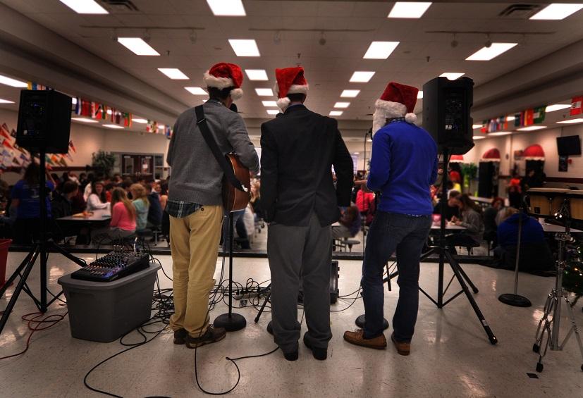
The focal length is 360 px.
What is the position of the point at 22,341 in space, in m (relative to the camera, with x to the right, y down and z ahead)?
(-1.74, 0.93, 2.32)

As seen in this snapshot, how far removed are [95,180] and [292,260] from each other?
267 inches

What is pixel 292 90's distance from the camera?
2.15 m

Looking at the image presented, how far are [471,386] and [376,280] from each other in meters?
0.74

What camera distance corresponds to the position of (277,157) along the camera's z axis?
2.10 metres

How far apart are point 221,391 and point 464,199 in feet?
16.3

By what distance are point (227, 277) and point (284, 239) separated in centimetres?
185

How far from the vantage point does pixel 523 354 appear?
7.54ft

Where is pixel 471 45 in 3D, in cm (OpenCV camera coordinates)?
(323, -276, 643)

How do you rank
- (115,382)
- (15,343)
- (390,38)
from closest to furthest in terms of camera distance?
(115,382) < (15,343) < (390,38)

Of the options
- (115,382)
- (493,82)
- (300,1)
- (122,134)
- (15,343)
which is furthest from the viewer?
(122,134)

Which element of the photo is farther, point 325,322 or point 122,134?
point 122,134

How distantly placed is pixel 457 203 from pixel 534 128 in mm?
10104

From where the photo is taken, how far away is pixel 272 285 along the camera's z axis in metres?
2.16

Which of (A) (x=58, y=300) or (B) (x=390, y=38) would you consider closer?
(A) (x=58, y=300)

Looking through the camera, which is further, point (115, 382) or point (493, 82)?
point (493, 82)

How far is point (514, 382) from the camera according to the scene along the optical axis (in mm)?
1995

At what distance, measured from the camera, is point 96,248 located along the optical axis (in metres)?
4.67

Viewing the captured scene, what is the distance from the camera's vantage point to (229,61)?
7527 millimetres

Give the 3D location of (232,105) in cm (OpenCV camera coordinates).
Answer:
(-39, -62, 238)

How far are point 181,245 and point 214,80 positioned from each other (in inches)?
42.1

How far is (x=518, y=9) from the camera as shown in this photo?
504cm

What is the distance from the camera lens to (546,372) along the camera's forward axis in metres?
2.10
